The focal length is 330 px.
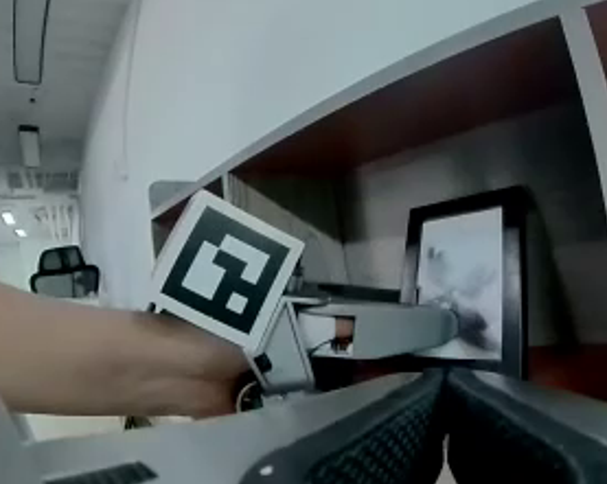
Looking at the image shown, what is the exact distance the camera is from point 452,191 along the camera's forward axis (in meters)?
0.279

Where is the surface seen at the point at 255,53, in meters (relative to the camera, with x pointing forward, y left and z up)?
(0.558, 0.103, 0.322)

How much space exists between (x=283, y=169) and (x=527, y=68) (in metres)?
0.251

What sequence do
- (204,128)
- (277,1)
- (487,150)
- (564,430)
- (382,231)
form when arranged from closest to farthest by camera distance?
1. (564,430)
2. (487,150)
3. (382,231)
4. (277,1)
5. (204,128)

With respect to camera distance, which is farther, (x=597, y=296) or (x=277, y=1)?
(x=277, y=1)

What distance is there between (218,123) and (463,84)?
59.3 cm

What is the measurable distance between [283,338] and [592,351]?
22.0 cm

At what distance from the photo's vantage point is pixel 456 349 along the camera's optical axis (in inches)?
8.58

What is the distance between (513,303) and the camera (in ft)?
0.620

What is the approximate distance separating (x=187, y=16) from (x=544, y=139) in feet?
3.357

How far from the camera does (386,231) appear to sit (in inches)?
13.69

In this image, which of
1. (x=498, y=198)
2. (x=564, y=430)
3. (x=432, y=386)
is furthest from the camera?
(x=498, y=198)

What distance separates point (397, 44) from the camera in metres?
0.317

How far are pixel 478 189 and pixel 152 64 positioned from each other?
1284 mm

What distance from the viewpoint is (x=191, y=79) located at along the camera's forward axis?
2.651 ft

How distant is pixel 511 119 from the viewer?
22.2cm

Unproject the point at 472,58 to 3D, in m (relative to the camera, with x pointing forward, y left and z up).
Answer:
(0.138, -0.080, 0.096)

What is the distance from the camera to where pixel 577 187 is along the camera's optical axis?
7.31 inches

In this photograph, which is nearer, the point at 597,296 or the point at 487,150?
the point at 597,296

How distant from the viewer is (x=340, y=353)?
0.690 feet

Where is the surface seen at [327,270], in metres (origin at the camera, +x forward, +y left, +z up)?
(0.386, -0.026, -0.032)

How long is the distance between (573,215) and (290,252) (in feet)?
0.680

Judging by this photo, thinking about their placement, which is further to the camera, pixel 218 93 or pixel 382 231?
pixel 218 93
